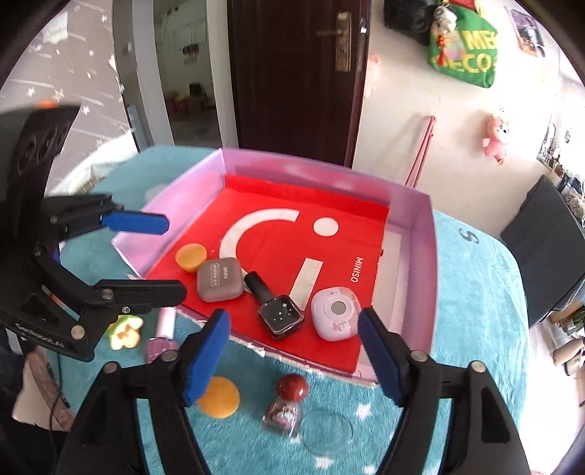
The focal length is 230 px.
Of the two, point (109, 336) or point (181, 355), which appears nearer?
point (181, 355)

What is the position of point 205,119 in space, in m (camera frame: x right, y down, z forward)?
(-1.443, -2.209, 2.998)

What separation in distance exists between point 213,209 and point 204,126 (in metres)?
3.26

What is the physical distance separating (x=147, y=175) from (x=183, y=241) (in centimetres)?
28.7

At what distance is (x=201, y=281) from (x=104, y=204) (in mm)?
127

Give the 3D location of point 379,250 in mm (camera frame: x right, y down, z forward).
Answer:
(107, -4, 265)

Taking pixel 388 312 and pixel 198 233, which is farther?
pixel 198 233

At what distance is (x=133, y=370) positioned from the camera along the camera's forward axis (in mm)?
59

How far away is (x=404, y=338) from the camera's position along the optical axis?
186 mm

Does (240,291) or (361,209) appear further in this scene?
(361,209)

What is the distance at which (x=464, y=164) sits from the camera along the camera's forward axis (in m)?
0.88

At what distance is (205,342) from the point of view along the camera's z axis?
0.08m

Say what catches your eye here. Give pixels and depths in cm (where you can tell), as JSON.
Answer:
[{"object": "red-capped bottle", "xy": [287, 404], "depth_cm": 14.5}, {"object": "clear round lid", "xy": [325, 430]}]

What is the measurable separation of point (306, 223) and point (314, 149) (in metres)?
0.84

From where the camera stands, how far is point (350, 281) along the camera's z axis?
0.24 m

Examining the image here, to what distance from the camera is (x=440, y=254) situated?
269mm

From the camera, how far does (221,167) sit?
1.090 ft

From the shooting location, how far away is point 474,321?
200mm
